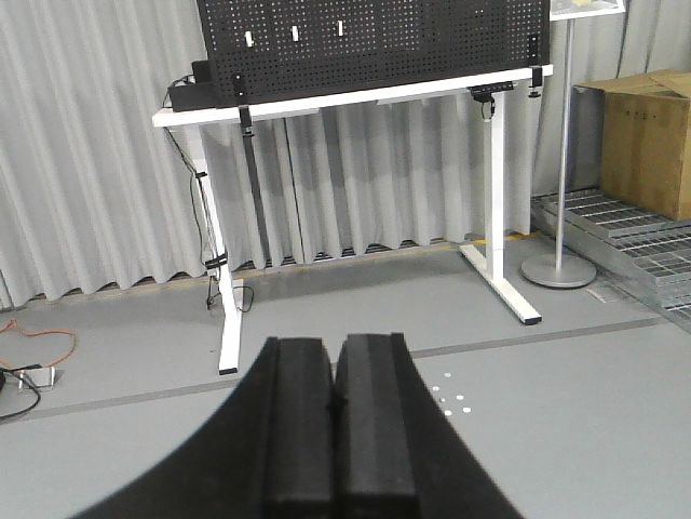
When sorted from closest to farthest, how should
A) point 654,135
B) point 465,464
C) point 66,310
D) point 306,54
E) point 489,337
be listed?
point 465,464, point 306,54, point 489,337, point 654,135, point 66,310

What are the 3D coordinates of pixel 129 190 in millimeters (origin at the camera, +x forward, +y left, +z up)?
(2264, 870, 197)

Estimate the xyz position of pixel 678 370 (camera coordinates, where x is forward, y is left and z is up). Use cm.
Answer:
(151.7, -97.9, -37.8)

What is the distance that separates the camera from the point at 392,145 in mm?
2317

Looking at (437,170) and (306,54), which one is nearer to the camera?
(306,54)

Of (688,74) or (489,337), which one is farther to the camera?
(688,74)

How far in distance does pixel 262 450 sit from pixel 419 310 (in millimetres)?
1947

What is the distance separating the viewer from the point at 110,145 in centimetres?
222.6

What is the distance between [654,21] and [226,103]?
2.026 metres

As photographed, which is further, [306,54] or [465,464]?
[306,54]

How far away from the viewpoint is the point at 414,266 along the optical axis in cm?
234.5

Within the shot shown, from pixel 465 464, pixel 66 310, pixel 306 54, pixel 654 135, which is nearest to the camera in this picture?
pixel 465 464

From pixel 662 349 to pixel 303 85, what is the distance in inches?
52.33

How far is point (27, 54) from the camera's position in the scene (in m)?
2.074

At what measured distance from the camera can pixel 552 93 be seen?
2.446 m

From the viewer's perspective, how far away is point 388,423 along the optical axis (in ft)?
0.288

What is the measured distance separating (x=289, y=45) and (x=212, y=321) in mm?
1097

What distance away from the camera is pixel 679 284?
177.4 centimetres

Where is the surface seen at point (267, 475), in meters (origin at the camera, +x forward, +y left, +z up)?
(0.078, 0.010, -0.035)

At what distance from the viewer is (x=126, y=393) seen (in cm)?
169.7

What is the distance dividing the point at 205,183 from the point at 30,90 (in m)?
0.911

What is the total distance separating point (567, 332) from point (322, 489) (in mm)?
1859

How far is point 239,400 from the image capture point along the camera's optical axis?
0.089 meters
